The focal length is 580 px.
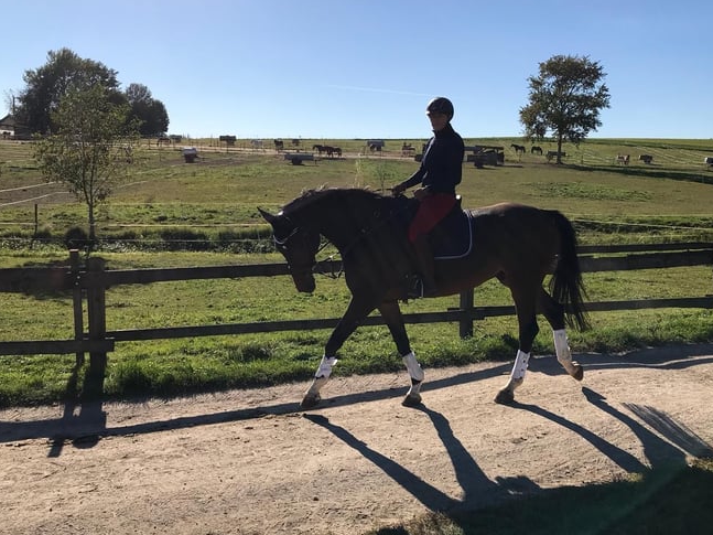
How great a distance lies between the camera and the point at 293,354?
875 centimetres

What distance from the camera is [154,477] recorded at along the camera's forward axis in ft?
16.8

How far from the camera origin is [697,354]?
28.5ft

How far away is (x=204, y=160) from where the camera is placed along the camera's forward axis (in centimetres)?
5823

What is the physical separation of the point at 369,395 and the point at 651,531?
3587 millimetres

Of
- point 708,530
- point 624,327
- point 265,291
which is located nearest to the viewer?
point 708,530

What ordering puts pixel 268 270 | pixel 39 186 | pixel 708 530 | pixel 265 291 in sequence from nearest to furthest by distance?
pixel 708 530, pixel 268 270, pixel 265 291, pixel 39 186

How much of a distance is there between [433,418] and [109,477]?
3.23 m

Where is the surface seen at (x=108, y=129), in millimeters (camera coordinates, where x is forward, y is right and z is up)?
(26471, -11286, 6276)

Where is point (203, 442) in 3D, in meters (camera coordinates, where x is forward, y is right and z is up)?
(5.78, -1.50, -1.72)

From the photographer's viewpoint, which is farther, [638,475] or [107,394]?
[107,394]

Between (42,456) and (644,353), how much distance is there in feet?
26.2

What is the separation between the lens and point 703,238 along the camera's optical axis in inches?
780

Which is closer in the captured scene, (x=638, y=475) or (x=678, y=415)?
(x=638, y=475)

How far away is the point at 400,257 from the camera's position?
6.63 metres

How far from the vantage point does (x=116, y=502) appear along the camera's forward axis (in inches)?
185

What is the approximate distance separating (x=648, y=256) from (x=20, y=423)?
373 inches

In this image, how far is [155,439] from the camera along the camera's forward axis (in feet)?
19.3

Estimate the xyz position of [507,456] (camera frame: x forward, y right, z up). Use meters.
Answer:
(5.45, 1.40, -1.75)

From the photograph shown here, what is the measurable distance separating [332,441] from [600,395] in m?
3.37

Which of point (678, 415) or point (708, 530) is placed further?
point (678, 415)

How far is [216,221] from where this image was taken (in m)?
25.6

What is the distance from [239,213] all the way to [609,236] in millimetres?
16285
